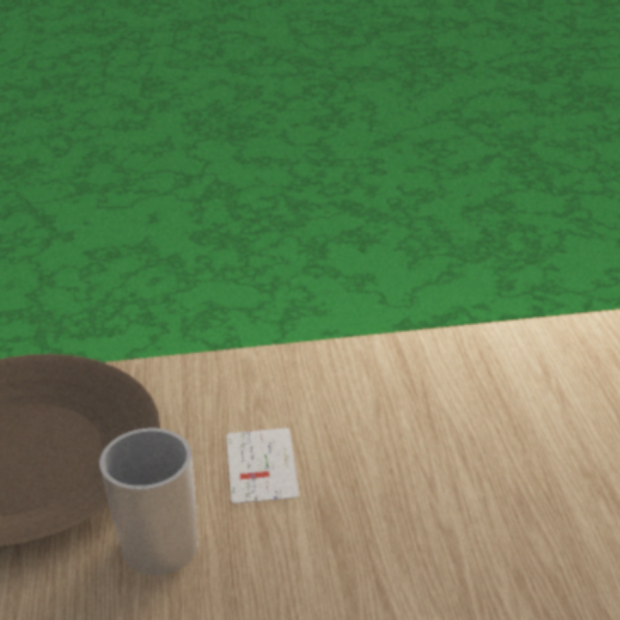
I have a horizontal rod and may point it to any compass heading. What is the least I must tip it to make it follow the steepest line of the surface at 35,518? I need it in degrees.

19 deg

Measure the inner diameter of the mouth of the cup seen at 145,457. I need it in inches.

2.3 inches

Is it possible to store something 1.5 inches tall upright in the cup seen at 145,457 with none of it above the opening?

Yep

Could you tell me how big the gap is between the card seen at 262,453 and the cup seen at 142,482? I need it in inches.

1.7 inches

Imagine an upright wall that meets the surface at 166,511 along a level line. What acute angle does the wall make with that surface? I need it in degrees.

2 deg

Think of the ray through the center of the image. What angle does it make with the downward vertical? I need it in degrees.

56 deg

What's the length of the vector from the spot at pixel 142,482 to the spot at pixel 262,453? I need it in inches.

4.9 inches

